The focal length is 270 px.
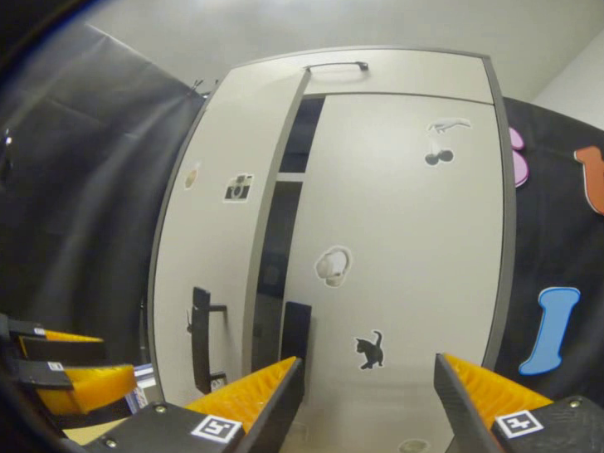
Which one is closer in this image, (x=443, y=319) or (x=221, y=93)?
(x=443, y=319)

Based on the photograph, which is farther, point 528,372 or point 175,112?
point 175,112

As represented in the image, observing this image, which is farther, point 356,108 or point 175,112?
point 175,112

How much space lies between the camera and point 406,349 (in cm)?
25.9

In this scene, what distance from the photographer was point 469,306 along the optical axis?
24.3 cm

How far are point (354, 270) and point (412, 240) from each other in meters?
0.080

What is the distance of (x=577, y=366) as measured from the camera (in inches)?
14.43

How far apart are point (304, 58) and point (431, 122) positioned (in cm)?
30.2

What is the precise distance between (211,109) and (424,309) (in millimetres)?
513

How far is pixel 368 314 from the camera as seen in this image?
0.286 meters

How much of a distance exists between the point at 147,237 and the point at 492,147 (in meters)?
0.829

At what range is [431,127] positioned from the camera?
308 millimetres

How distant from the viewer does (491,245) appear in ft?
0.815

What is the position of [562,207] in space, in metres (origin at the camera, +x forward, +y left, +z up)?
(0.475, -0.702, 0.086)

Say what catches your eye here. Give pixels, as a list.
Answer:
- dark slit (278, 260)

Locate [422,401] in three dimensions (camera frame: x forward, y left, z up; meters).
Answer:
(0.233, -0.133, -0.243)

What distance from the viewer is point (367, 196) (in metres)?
0.318

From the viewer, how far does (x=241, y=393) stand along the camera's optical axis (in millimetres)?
102
